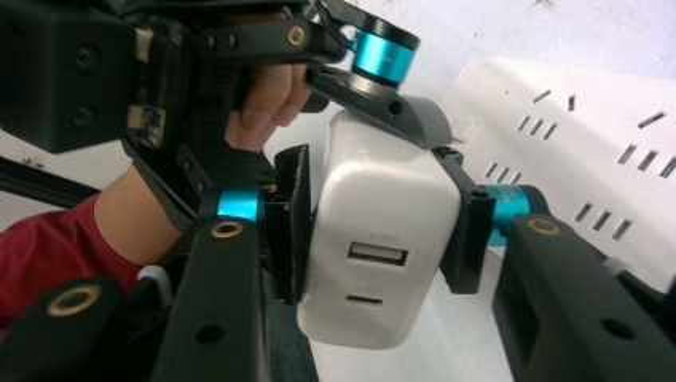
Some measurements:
From the viewpoint of this shot, is the white power strip at [576, 152] under 90 mm away?
a. Yes b. No
b. No

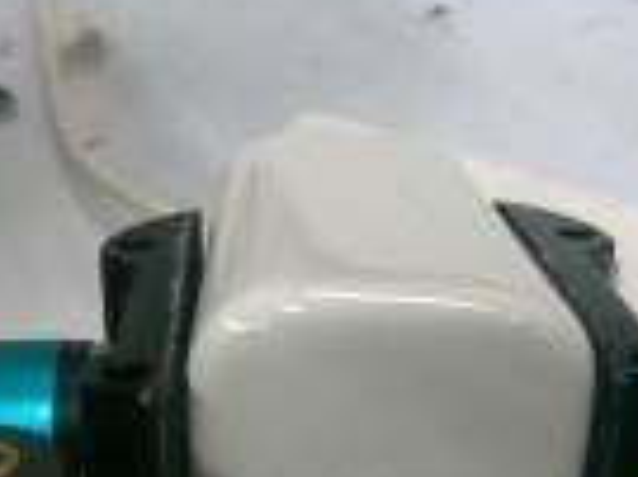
From the viewpoint of this shot, is pixel [545, 342] under 30 mm away?
a. Yes b. No
b. No

